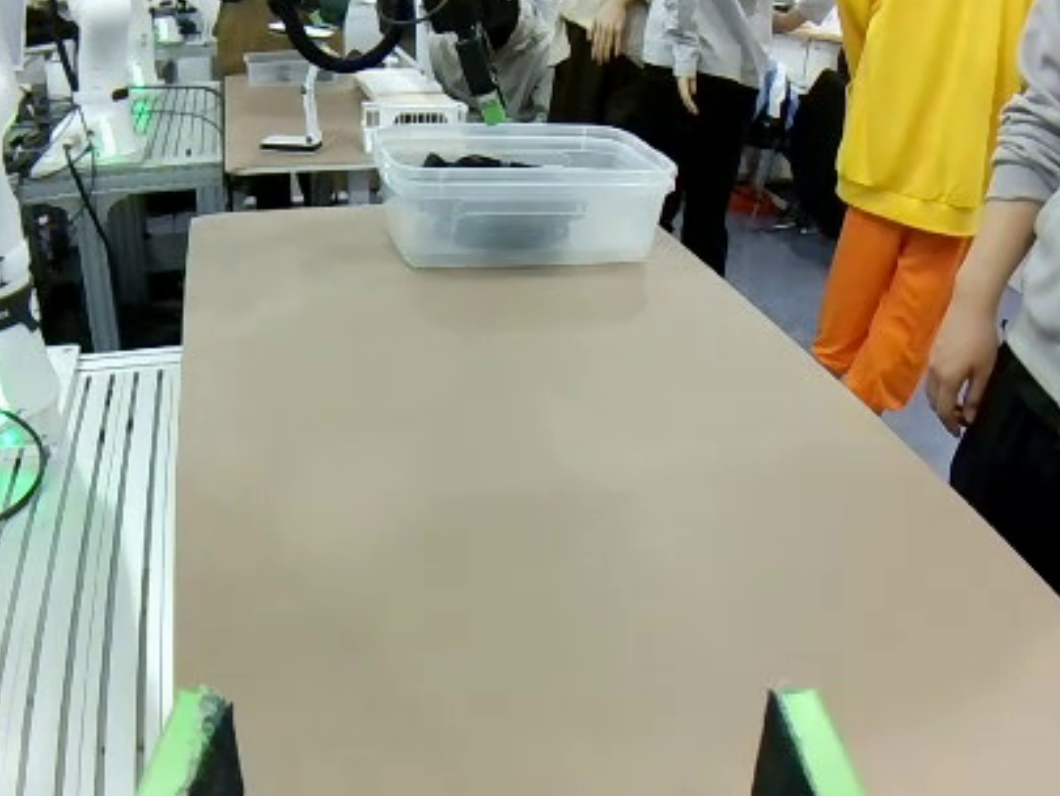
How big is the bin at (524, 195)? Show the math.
Actual size: about 31.4 cm
Opposite edges: (382, 199), (670, 190)
Size in pixels = sqrt((670 - 382)^2 + (199 - 190)^2) = 288 px
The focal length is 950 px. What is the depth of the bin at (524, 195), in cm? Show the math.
Distance from the camera = focal length * actual size / size in pixels = 950 * 31.4 / 288 = 103.6 cm
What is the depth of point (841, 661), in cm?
54.3
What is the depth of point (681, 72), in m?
1.987
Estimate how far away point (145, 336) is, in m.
2.455
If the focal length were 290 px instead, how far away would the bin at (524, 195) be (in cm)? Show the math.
Distance from the camera = focal length * actual size / size in pixels = 290 * 31.4 / 288 = 31.6 cm
